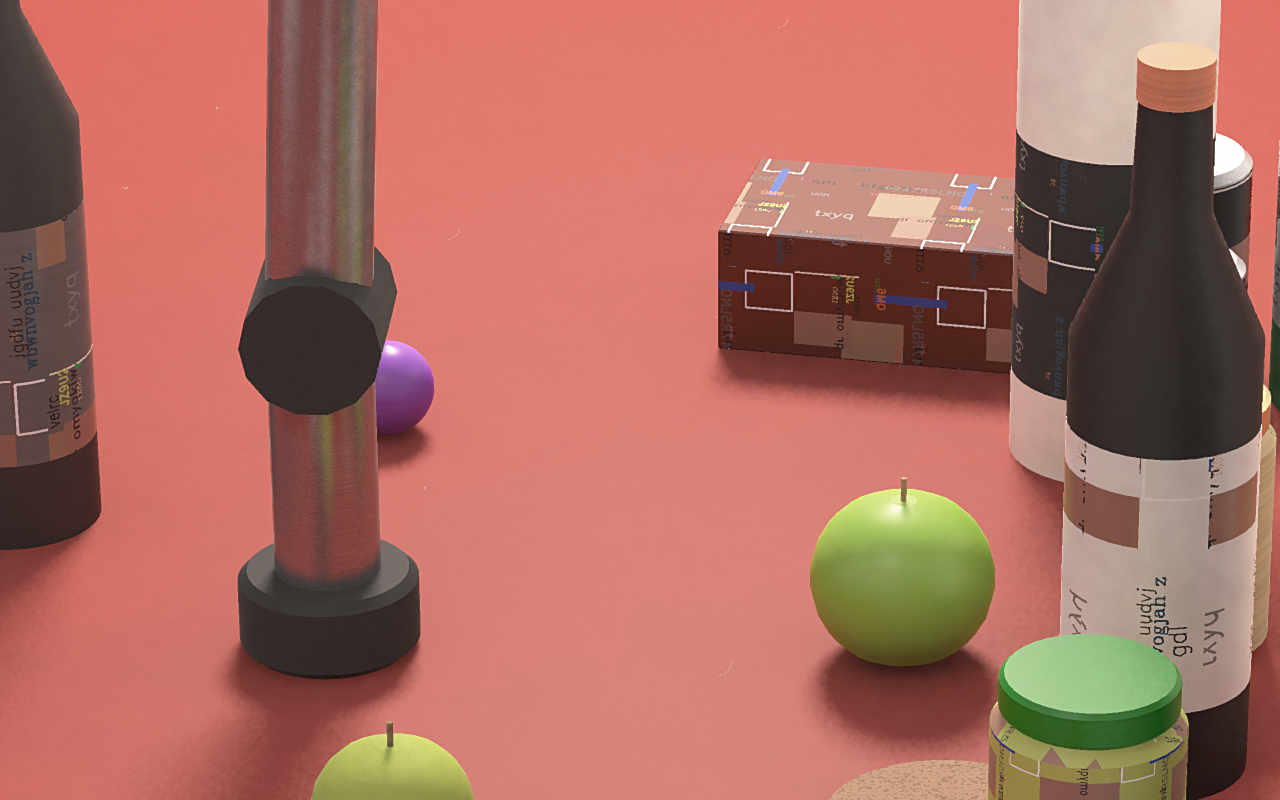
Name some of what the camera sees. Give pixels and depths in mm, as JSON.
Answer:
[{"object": "bottle", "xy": [1169, 426], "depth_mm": 1963}]

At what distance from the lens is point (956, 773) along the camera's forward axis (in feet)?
6.715

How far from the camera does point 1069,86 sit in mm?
2226

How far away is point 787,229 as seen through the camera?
7.924 ft

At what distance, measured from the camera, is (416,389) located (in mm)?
2334

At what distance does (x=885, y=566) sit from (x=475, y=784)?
19.3cm

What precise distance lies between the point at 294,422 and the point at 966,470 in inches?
14.14

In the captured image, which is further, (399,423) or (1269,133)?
(1269,133)

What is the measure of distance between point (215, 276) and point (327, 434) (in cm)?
43.9

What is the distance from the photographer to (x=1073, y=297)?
2.264 metres

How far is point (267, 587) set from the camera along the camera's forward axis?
2134 mm

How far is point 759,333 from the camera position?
243.2 cm

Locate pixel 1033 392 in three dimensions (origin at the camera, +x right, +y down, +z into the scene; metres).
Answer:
(0.176, -0.003, 2.298)

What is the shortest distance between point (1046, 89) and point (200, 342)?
45.7 centimetres

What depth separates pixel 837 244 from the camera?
2404 mm

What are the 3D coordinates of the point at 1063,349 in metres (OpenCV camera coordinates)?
(0.188, -0.022, 2.277)

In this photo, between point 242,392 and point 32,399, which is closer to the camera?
point 32,399

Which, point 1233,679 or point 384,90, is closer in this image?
point 1233,679
